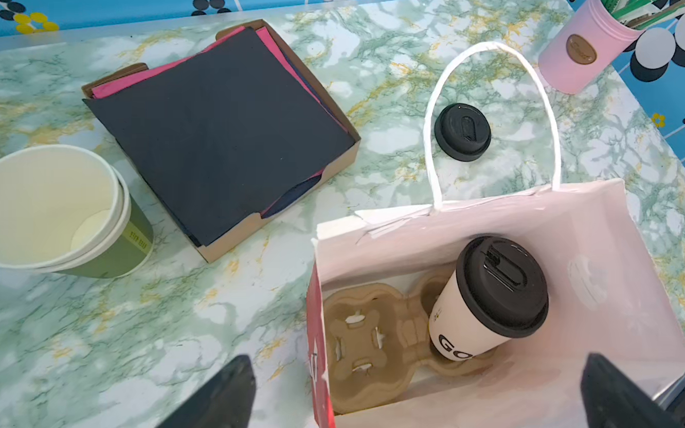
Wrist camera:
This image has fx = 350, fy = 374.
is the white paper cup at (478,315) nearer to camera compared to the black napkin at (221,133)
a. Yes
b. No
a.
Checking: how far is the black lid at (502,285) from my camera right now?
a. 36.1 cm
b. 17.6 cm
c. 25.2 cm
c.
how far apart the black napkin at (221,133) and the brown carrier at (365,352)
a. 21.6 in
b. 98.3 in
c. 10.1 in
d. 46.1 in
c.
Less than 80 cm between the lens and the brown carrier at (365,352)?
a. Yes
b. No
a.
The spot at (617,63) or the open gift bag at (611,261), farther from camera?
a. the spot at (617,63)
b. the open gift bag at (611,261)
a.
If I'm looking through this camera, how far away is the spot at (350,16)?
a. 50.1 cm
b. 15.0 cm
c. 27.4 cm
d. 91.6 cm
a.
